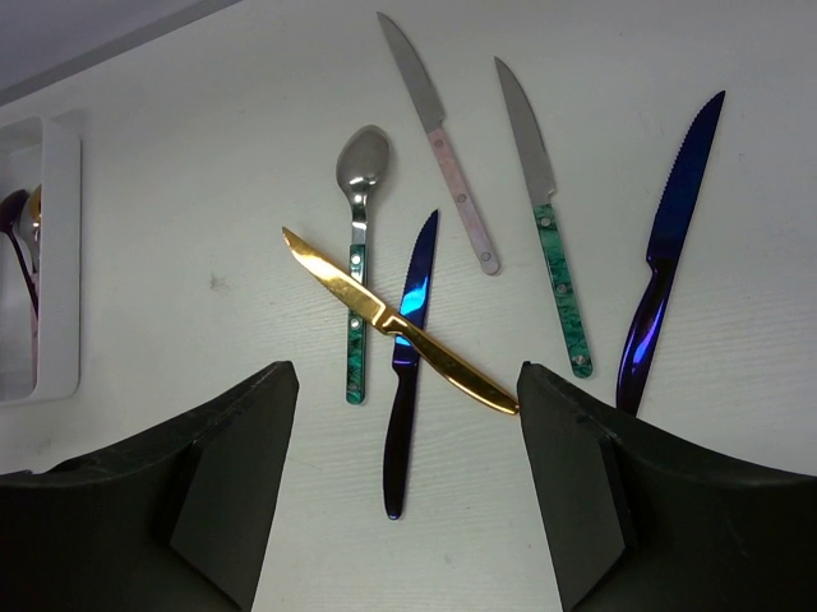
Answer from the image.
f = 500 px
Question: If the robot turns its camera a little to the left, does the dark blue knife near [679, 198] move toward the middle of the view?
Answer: No.

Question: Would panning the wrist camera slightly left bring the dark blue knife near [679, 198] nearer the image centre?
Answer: No.

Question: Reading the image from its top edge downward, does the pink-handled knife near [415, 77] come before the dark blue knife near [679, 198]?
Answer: Yes.

